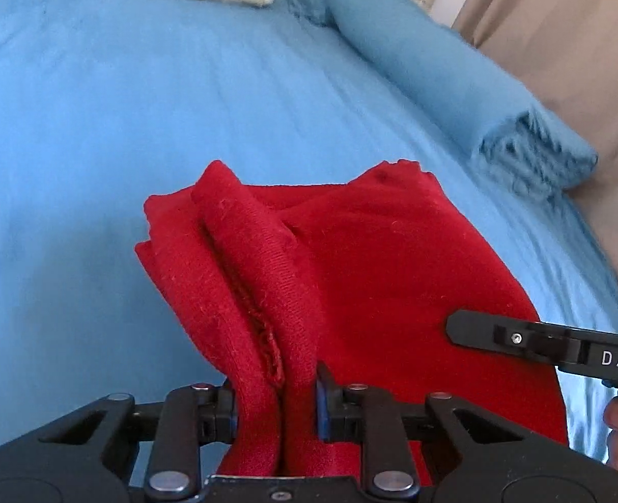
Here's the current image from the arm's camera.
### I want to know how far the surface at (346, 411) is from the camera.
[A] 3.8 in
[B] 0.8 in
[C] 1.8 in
[A]

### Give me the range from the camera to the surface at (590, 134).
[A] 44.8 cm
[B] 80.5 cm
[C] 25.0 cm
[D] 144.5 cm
[B]

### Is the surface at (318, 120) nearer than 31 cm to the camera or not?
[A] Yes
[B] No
[B]

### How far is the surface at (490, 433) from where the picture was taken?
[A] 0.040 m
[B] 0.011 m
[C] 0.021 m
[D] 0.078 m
[D]

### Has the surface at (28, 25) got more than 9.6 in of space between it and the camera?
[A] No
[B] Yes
[B]

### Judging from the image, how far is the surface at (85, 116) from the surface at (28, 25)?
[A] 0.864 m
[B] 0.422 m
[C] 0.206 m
[B]

